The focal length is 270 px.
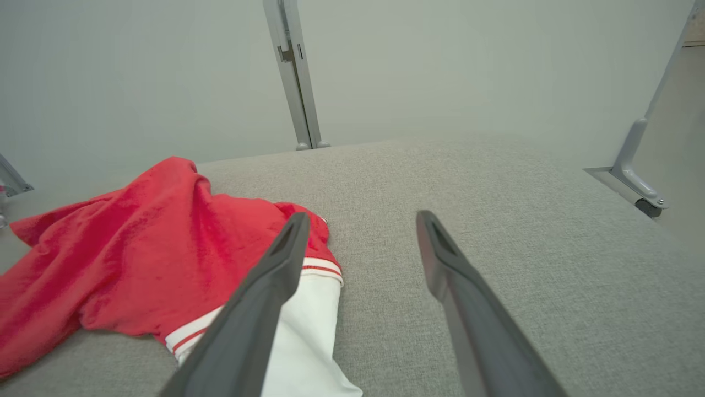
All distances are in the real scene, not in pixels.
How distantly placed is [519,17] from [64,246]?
3.052ft

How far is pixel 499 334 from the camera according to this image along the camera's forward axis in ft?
0.205

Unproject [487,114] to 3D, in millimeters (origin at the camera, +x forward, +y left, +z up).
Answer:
(775, -389, 241)

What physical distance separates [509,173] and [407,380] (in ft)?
0.944

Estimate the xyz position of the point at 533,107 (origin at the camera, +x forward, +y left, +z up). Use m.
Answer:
(0.760, -0.516, 0.258)

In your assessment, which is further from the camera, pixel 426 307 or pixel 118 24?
pixel 118 24

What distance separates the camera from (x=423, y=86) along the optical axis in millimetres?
736

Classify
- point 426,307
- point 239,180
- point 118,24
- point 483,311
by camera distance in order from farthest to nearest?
point 118,24
point 239,180
point 426,307
point 483,311

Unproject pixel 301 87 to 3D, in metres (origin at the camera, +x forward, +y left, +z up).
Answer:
(0.741, 0.137, 0.302)

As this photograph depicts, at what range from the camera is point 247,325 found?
6.2cm

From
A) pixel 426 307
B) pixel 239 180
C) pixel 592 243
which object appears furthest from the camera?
pixel 239 180

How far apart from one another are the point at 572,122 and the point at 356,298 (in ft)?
2.969

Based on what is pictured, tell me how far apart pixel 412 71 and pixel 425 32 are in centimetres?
9.4

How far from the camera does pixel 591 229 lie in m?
0.265

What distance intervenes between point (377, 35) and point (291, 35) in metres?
0.213

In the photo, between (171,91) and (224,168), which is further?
(171,91)

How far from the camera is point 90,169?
85.6 centimetres

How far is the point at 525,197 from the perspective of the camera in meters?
0.310

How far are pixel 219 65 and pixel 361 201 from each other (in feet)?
2.048

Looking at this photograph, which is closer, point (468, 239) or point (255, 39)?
point (468, 239)

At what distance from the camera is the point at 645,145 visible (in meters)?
0.777

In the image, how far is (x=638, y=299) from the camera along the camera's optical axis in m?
0.204

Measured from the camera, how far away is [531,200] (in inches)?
12.06
